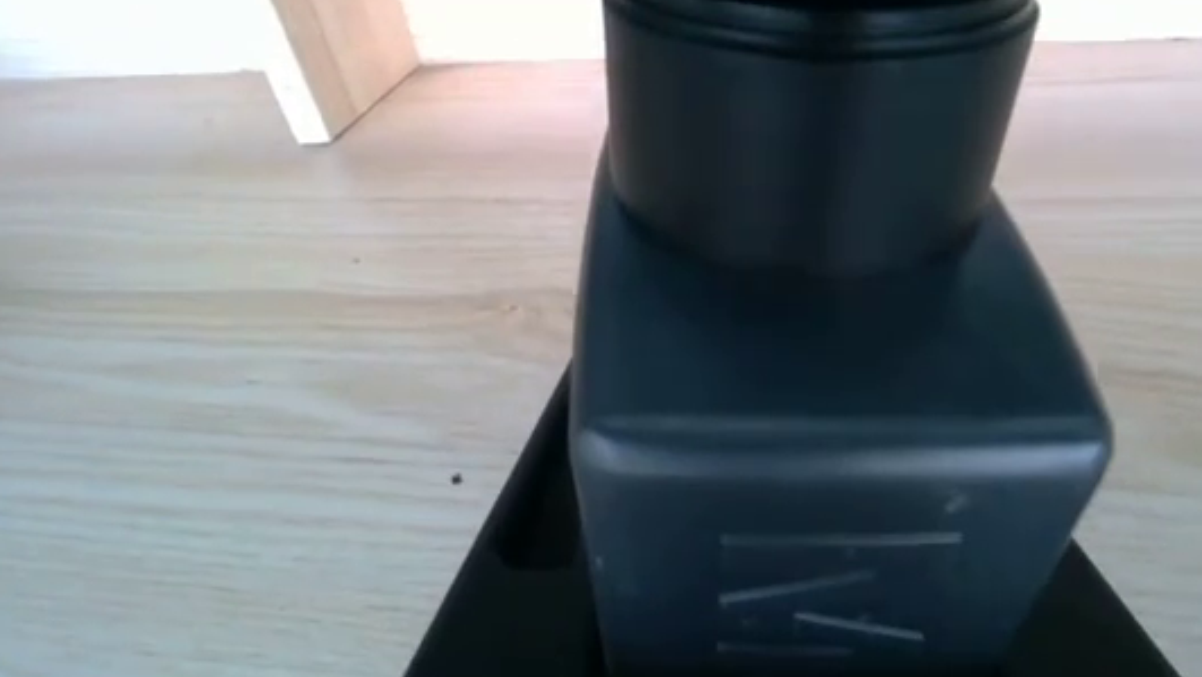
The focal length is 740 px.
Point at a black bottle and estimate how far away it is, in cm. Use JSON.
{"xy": [843, 433], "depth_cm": 5.3}
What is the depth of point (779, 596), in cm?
6.2
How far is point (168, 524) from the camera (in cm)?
18.0
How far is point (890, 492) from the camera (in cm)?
5.4
